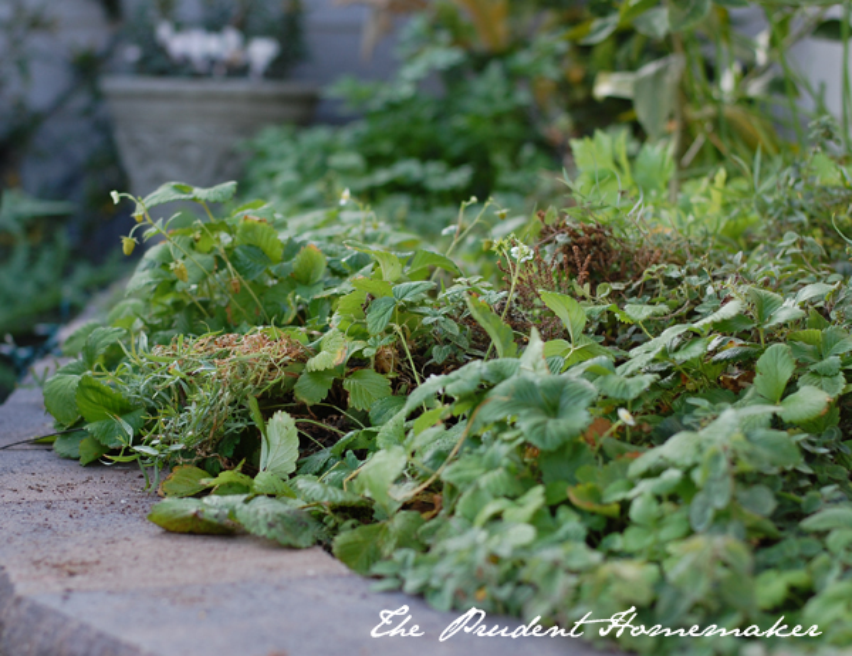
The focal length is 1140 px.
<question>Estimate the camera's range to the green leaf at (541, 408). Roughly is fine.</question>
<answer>0.7 m</answer>
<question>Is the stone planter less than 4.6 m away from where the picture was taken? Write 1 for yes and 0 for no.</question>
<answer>1</answer>
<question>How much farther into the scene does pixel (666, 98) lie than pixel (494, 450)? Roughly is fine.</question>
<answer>0.7 m</answer>
